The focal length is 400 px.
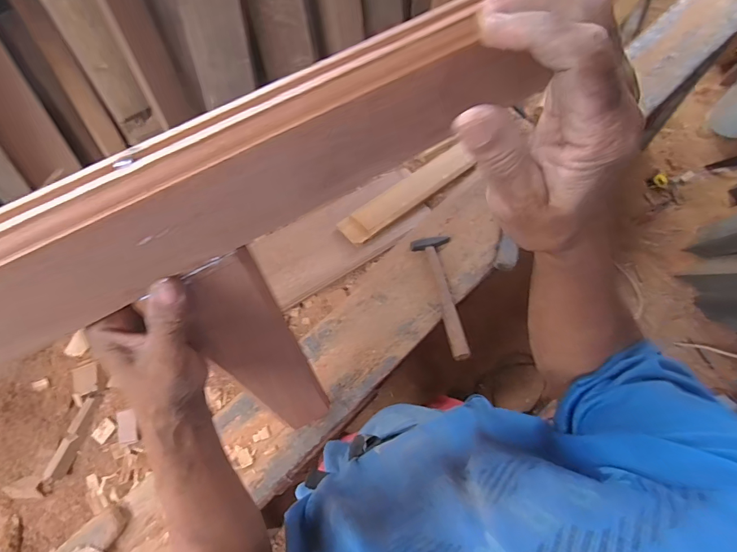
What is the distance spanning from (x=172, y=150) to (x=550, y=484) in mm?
327

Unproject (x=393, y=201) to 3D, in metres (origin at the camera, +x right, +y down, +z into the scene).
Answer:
(0.065, -0.204, 1.133)

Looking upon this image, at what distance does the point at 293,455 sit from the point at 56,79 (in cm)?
100.6

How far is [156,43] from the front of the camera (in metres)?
0.90

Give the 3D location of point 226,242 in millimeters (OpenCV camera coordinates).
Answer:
(-96, -22, 267)

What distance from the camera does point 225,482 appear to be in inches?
13.43

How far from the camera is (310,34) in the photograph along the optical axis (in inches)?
39.80

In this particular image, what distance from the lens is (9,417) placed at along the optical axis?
878 millimetres

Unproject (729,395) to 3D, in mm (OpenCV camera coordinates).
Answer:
(1179, 399, 1379)

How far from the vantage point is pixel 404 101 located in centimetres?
26.2

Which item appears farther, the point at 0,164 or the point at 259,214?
the point at 0,164

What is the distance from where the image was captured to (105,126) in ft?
3.29

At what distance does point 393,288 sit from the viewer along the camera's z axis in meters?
0.89

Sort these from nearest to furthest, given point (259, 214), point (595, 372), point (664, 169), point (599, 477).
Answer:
point (259, 214) → point (599, 477) → point (595, 372) → point (664, 169)

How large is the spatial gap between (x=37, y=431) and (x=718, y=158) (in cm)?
259.3

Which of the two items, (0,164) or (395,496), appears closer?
(395,496)

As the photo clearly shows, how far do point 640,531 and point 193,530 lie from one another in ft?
1.04

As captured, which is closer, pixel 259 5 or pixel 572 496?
pixel 572 496

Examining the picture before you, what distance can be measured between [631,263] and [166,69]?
1.65 m

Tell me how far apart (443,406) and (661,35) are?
1.16 metres

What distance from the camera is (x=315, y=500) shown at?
0.42 m

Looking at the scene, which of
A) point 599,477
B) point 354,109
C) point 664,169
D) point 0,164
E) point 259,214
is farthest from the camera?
point 664,169

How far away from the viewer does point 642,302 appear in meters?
1.56
